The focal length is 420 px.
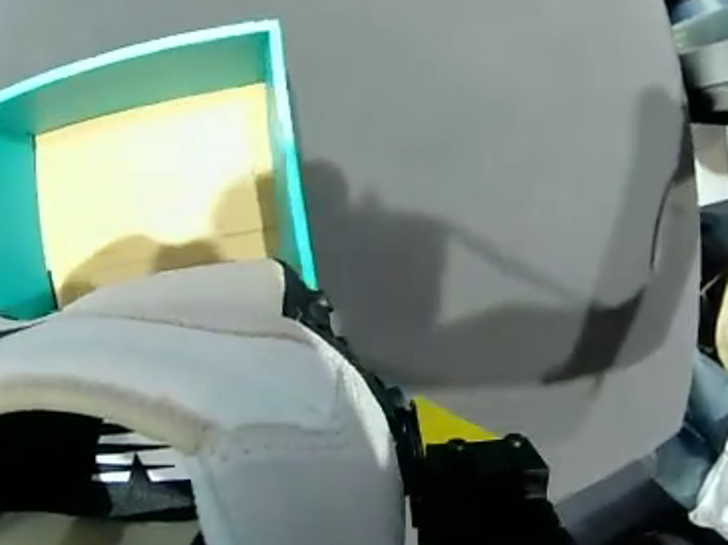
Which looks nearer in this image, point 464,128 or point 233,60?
point 233,60

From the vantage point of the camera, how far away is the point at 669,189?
50.1 cm

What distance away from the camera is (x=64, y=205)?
349 mm

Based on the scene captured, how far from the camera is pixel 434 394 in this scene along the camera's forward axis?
0.471m

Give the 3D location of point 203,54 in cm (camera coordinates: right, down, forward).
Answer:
(-12.2, -15.8, 26.6)

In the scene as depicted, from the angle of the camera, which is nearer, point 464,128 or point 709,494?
point 464,128

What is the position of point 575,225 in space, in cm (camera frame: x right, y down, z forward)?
(26.2, -5.6, 47.4)

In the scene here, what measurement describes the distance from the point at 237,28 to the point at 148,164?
0.183m

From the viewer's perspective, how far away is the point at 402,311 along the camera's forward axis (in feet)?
1.463

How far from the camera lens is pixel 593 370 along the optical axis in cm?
51.9

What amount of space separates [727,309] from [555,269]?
1.392m

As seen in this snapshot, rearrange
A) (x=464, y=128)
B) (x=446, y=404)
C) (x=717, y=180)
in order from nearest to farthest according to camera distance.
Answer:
(x=464, y=128), (x=446, y=404), (x=717, y=180)

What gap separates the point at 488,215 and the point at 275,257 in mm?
232

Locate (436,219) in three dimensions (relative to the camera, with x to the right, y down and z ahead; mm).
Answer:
(76, -55, 437)

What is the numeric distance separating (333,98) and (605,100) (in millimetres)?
359

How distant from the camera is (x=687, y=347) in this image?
565mm

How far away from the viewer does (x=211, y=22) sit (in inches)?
13.97

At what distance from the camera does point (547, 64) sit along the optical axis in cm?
43.3

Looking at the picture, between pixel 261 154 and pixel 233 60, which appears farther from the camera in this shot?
pixel 261 154

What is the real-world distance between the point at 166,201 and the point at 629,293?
1.938 feet

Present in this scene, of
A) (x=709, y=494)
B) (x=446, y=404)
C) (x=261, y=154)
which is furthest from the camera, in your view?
(x=709, y=494)

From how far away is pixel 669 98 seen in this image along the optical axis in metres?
0.478

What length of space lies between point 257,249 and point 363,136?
6.02 inches
